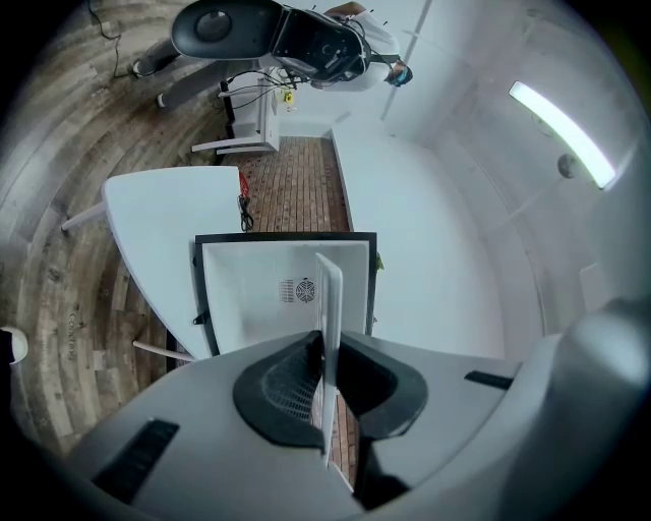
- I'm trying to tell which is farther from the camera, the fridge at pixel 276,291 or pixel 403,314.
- pixel 403,314
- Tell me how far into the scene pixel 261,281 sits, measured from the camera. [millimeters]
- approximately 547 mm
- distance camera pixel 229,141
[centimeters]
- approximately 102.5 cm
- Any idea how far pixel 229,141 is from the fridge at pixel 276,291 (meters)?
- approximately 1.404 m
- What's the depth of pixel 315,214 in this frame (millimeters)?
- approximately 1301 mm
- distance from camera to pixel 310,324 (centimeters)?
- approximately 59.4 cm
